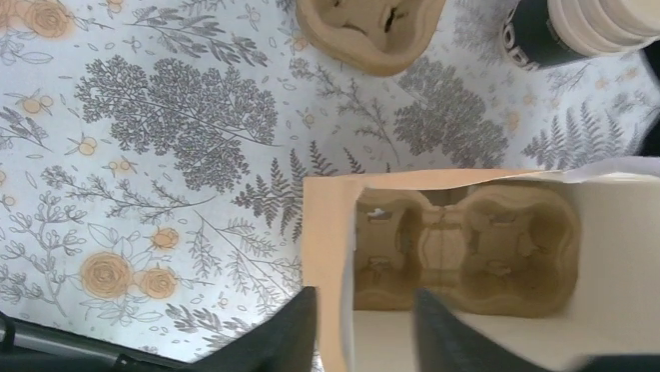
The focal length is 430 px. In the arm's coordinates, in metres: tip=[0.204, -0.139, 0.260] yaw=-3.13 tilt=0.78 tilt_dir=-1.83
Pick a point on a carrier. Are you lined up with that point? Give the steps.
Carrier: pixel (467, 246)
Where the gripper would land if lowered straight down: (299, 223)
Gap right in the picture ≈ 0.141 m
Gap up in the picture ≈ -0.018 m
Picture right, in the arm's axes = (cos(yaw), sin(yaw)) = (cos(-3.13), sin(-3.13)) = (-1.000, -0.012)
Picture up, in the arm's axes = (-sin(yaw), cos(yaw)) = (0.012, -1.000)
Move = gap right * picture right + gap up * picture up = 0.141 * (-1.000, -0.012) + (-0.018) * (0.012, -1.000) = (-0.141, 0.016) m
Target = tip + move = (0.204, -0.139) + (-0.141, 0.016) = (0.063, -0.123) m
Length of the move = sqrt((-0.141)^2 + 0.016^2) = 0.142 m
Lined up (within 0.02 m)? 0.142 >= 0.02, so no
